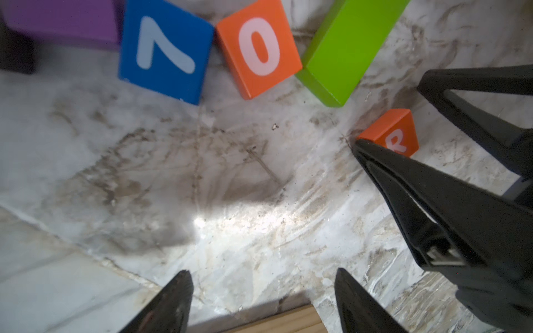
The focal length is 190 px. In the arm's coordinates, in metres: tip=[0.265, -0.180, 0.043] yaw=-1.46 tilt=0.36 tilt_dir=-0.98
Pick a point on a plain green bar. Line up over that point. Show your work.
Plain green bar: pixel (354, 30)
Where the gripper would land: (248, 239)
Gap right in the picture ≈ 0.049 m
Gap up in the picture ≈ 0.110 m
Picture right, in the arm's axes = (cos(yaw), sin(yaw)) = (cos(-1.46), sin(-1.46)) = (0.111, -0.994)
Picture up, in the arm's axes = (-sin(yaw), cos(yaw)) = (0.994, 0.111)
Move = gap right * picture right + gap up * picture up = 0.049 * (0.111, -0.994) + 0.110 * (0.994, 0.111) = (0.115, -0.036) m
Goal = tip + move = (0.265, -0.180) + (0.115, -0.036) = (0.380, -0.216) m
Length of the move = sqrt(0.115^2 + (-0.036)^2) = 0.121 m
Lined up to begin with (within 0.02 m)? 0.121 >= 0.02, so no
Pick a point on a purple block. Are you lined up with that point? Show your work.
Purple block: pixel (73, 22)
Where the gripper would land: (248, 239)
Gap right in the picture ≈ -0.060 m
Gap up in the picture ≈ 0.102 m
Picture right, in the arm's axes = (cos(yaw), sin(yaw)) = (cos(-1.46), sin(-1.46)) = (0.111, -0.994)
Picture up, in the arm's axes = (-sin(yaw), cos(yaw)) = (0.994, 0.111)
Move = gap right * picture right + gap up * picture up = -0.060 * (0.111, -0.994) + 0.102 * (0.994, 0.111) = (0.095, 0.071) m
Goal = tip + move = (0.265, -0.180) + (0.095, 0.071) = (0.360, -0.109) m
Length of the move = sqrt(0.095^2 + 0.071^2) = 0.119 m
Lined up (within 0.02 m)? 0.119 >= 0.02, so no
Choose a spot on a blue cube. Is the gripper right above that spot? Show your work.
Blue cube: pixel (167, 38)
Where the gripper would land: (248, 239)
Gap right in the picture ≈ -0.032 m
Gap up in the picture ≈ 0.101 m
Picture right, in the arm's axes = (cos(yaw), sin(yaw)) = (cos(-1.46), sin(-1.46)) = (0.111, -0.994)
Picture up, in the arm's axes = (-sin(yaw), cos(yaw)) = (0.994, 0.111)
Move = gap right * picture right + gap up * picture up = -0.032 * (0.111, -0.994) + 0.101 * (0.994, 0.111) = (0.097, 0.043) m
Goal = tip + move = (0.265, -0.180) + (0.097, 0.043) = (0.362, -0.137) m
Length of the move = sqrt(0.097^2 + 0.043^2) = 0.106 m
Lined up (within 0.02 m)? 0.106 >= 0.02, so no
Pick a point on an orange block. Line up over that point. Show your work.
Orange block: pixel (256, 39)
Where the gripper would land: (248, 239)
Gap right in the picture ≈ 0.001 m
Gap up in the picture ≈ 0.103 m
Picture right, in the arm's axes = (cos(yaw), sin(yaw)) = (cos(-1.46), sin(-1.46)) = (0.111, -0.994)
Picture up, in the arm's axes = (-sin(yaw), cos(yaw)) = (0.994, 0.111)
Move = gap right * picture right + gap up * picture up = 0.001 * (0.111, -0.994) + 0.103 * (0.994, 0.111) = (0.102, 0.010) m
Goal = tip + move = (0.265, -0.180) + (0.102, 0.010) = (0.367, -0.170) m
Length of the move = sqrt(0.102^2 + 0.010^2) = 0.102 m
Lined up to begin with (within 0.02 m)? 0.102 >= 0.02, so no
